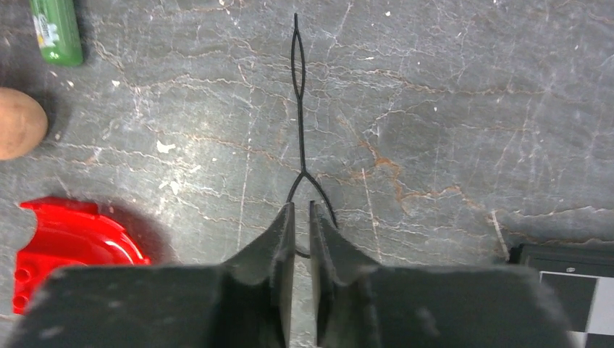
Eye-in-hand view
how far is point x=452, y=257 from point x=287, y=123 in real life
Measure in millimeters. about 137 millimetres
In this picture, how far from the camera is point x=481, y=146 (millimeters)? about 194 millimetres
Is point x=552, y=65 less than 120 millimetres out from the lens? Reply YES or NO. NO
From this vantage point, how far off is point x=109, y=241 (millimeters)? about 180 millimetres
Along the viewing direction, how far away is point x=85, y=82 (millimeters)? about 183 millimetres
